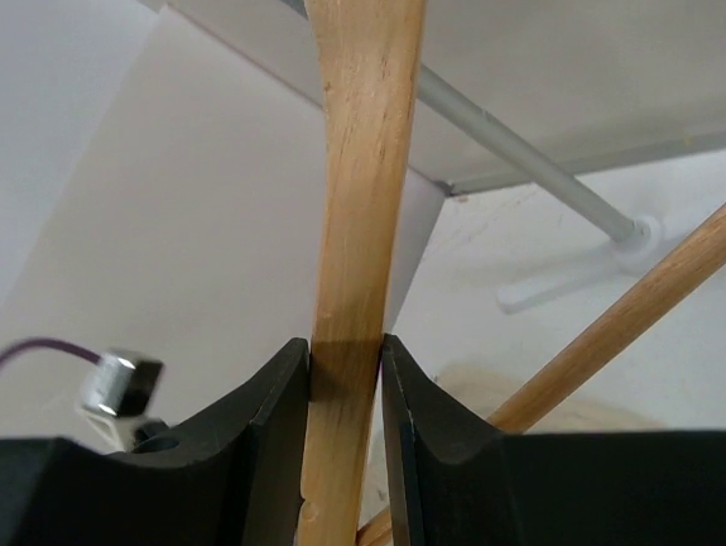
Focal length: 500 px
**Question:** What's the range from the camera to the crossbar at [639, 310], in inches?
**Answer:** Approx. 5.0 inches

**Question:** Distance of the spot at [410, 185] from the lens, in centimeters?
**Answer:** Approx. 94.6 centimeters

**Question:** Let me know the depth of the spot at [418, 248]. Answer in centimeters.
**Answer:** Approx. 92.0 centimeters

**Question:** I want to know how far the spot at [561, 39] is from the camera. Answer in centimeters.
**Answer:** Approx. 48.3 centimeters

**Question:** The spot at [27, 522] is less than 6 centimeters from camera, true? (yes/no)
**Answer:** Yes

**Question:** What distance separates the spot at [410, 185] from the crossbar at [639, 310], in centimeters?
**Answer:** Approx. 83.6 centimeters

